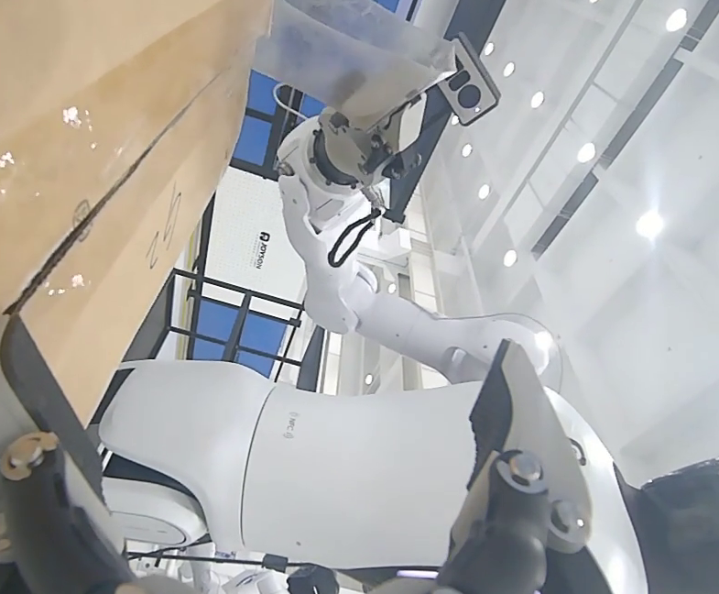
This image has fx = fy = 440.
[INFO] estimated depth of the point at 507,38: 263.6in
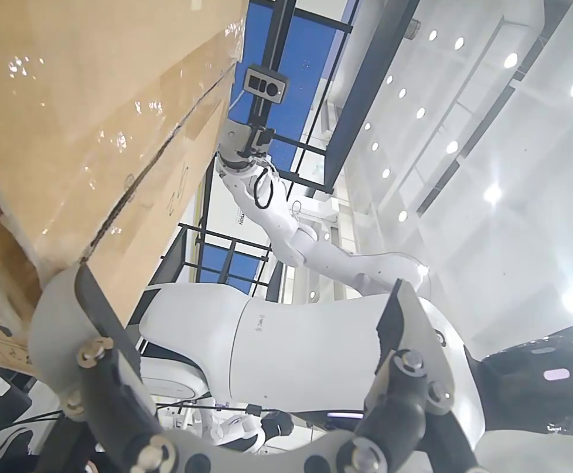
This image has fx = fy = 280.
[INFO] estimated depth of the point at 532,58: 170.7in
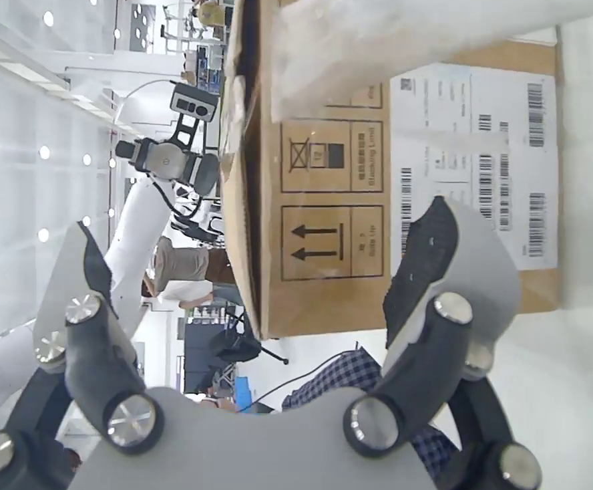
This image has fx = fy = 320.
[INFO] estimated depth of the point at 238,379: 184.6in
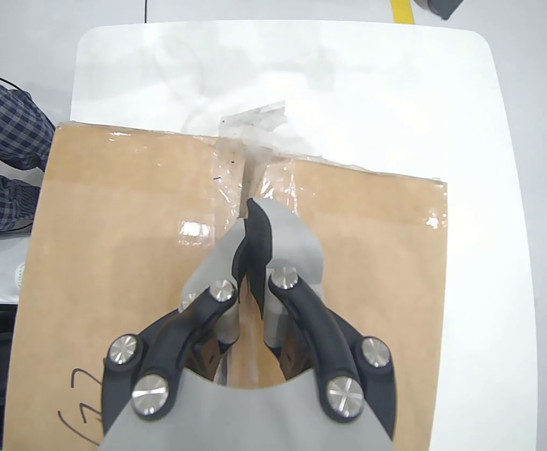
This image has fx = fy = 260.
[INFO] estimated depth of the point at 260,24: 13.5in
